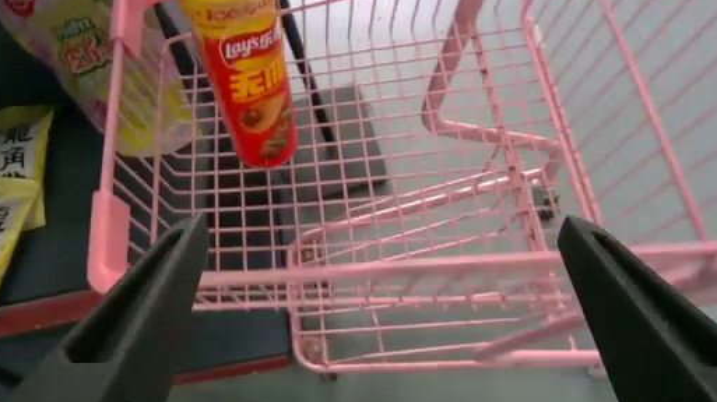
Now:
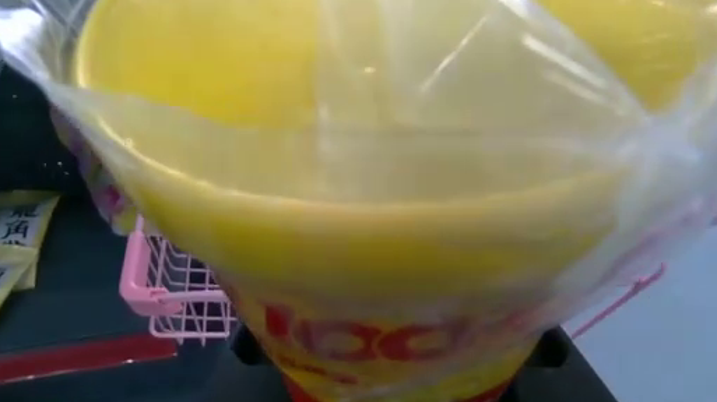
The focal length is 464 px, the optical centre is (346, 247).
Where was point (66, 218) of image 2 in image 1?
[64, 137]
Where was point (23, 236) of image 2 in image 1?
[21, 166]
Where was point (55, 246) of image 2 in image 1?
[58, 174]
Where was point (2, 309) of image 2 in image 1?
[15, 253]
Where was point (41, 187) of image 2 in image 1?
[30, 102]
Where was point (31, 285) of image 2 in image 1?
[41, 222]
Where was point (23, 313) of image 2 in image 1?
[37, 256]
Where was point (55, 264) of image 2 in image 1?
[61, 196]
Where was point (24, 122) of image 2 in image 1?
out of view
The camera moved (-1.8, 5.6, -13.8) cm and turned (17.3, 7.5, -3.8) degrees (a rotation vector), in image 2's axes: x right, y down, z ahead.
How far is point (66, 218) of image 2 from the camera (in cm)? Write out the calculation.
Match in image 1: (64, 137)
Lens distortion: small
Corrected for the turn = (64, 137) rotated by (-17.3, -7.5, 3.8) degrees = (-12, 254)
Disparity in x = -12 - 66 = -78 px
Pixels from centre = -12 - 346 = -358 px
Depth = (focal length · move right - pixels from centre · move ahead) / disparity = (464 · (-1.8) - (-358) · (-13.8)) / (-78) = (-835.2 - 4940.4) / (-78) = -5775.6 / (-78) = 74.0 cm
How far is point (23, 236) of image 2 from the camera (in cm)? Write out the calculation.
Match in image 1: (21, 166)
Lens distortion: small
Corrected for the turn = (21, 166) rotated by (-17.3, -7.5, 3.8) degrees = (-71, 281)
Disparity in x = -71 - 23 = -94 px
Pixels from centre = -71 - 346 = -417 px
Depth = (focal length · move right - pixels from centre · move ahead) / disparity = (464 · (-1.8) - (-417) · (-13.8)) / (-94) = (-835.2 - 5754.6) / (-94) = -6589.8 / (-94) = 70.1 cm
